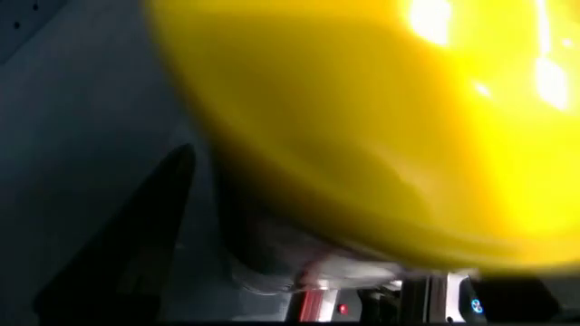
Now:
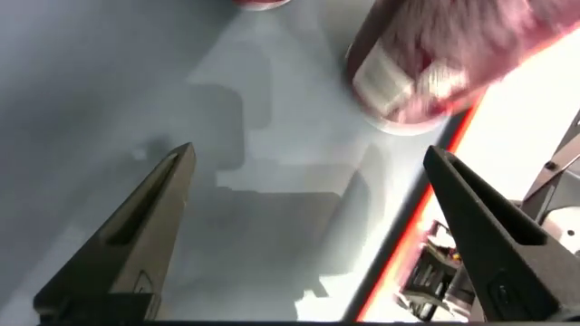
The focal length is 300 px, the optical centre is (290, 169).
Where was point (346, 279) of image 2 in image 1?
out of view
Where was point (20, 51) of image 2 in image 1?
out of view
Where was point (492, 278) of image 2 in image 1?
on the gripper
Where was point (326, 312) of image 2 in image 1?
out of view
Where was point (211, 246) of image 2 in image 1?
out of view
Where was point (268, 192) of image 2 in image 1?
out of view
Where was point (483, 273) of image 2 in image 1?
on the gripper
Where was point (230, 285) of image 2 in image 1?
out of view
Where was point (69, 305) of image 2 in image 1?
on the gripper
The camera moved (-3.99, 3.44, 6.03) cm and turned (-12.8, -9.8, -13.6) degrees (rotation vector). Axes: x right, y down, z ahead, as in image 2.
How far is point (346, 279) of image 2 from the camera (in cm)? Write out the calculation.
In image 1: out of view, so can't triangulate
Depth ~ 15.4 cm
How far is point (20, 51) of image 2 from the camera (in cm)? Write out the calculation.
In image 1: out of view, so can't triangulate
Depth ~ 16.4 cm
